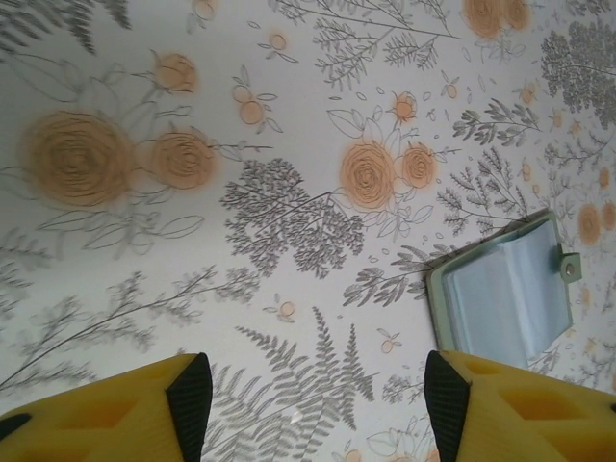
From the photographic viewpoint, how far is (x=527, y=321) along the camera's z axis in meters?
0.279

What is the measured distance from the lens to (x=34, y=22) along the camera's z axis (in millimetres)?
146

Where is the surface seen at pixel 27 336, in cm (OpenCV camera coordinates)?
(-11.0, 4.1, 14.3)

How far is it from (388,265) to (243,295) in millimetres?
93

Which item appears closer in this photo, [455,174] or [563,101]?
[455,174]

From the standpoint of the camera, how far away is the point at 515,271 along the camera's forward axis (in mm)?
270

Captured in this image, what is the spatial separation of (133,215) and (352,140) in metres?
0.125

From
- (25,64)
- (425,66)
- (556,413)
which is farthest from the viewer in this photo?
(425,66)

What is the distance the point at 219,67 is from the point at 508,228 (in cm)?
23.8

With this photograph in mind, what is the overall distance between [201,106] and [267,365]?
0.132 m

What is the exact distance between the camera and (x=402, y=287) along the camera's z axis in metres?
0.236

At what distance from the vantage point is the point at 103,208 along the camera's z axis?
15.7 cm

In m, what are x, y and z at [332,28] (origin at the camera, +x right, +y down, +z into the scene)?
(0.012, -0.117, 0.214)

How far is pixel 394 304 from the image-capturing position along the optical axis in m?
0.232

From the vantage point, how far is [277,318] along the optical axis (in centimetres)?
19.5

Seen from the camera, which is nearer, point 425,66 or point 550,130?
point 425,66

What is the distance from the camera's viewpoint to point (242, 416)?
18.4 cm
